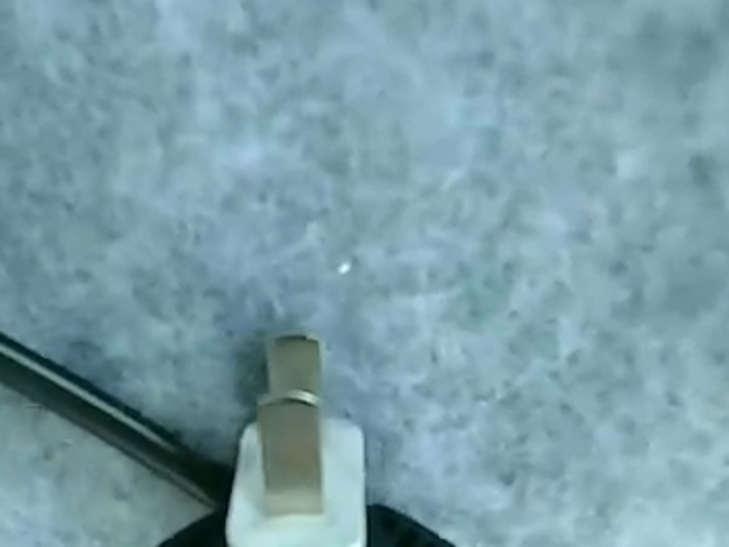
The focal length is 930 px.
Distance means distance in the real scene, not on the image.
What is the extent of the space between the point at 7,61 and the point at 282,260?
40 mm

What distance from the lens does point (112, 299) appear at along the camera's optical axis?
12.3 centimetres

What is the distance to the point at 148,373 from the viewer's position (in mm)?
127

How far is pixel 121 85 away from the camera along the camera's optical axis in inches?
4.42

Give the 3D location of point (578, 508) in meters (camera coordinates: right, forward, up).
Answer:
(0.031, 0.131, -0.034)

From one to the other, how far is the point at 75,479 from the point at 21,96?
5.2 centimetres

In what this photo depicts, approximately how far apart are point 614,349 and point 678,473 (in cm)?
2.2

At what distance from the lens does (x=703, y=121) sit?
10.9 cm

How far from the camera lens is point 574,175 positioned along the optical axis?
11.3 cm

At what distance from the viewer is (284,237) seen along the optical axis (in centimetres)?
11.8

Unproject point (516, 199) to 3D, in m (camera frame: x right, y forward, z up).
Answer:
(0.019, 0.114, 0.009)

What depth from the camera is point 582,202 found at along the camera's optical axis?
0.373 feet

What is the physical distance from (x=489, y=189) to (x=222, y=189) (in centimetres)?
3.3

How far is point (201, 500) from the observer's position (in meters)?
0.128

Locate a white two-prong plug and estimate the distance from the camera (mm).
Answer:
[293,485], 107 mm
